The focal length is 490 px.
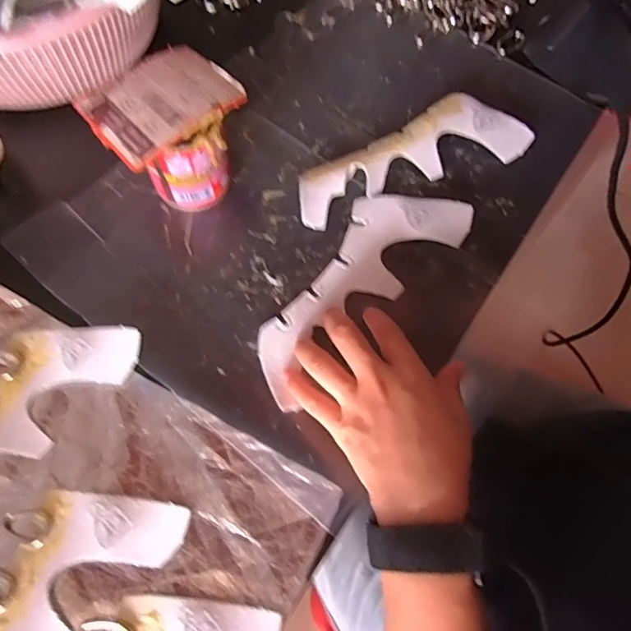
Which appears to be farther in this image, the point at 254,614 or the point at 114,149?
the point at 114,149

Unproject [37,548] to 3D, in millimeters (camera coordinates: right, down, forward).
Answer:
(-171, 143, 301)

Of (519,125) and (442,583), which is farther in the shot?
(519,125)

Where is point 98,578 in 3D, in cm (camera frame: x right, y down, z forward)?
(-13.4, 16.1, 30.1)

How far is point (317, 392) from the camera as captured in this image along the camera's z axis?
0.321 meters

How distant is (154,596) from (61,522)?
7.4 centimetres

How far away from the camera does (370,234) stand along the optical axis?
388 millimetres

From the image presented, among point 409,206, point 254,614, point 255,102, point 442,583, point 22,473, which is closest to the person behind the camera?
point 442,583

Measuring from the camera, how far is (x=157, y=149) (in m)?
0.335

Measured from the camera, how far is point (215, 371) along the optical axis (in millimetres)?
348

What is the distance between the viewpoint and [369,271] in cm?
37.8

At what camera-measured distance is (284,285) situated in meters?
0.378

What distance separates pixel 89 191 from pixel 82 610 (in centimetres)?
30.3

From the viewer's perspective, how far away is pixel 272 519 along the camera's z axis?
315 mm

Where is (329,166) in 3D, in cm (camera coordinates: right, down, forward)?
(1.2, -12.3, 40.4)

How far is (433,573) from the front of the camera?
24.1 cm

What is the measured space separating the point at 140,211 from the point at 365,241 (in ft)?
0.608

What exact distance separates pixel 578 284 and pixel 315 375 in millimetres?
1226

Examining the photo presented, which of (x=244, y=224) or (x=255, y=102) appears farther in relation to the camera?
(x=255, y=102)

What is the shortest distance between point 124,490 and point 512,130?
42.1cm

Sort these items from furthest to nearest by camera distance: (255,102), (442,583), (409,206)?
(255,102)
(409,206)
(442,583)

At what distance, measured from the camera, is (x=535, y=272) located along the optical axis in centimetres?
135.7

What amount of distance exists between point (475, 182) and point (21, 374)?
383 millimetres
